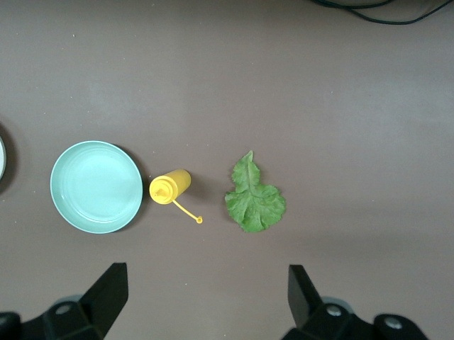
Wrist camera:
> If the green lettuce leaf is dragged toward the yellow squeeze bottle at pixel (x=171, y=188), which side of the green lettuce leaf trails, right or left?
right
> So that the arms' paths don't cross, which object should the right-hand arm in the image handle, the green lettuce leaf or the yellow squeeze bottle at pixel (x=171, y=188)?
the green lettuce leaf
